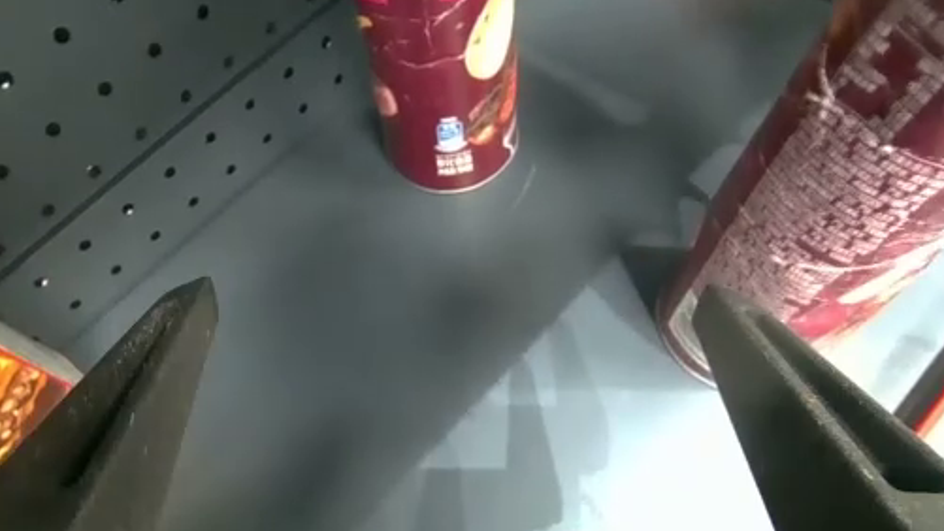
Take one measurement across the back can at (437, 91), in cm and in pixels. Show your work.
True size ≈ 5.9 cm
Edges: (376, 93), (516, 89)
Size in the image = √((516 − 376)² + (93 − 89)²) = 140 px
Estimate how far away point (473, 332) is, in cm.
27.0
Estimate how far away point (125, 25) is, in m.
0.223
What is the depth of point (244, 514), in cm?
25.3
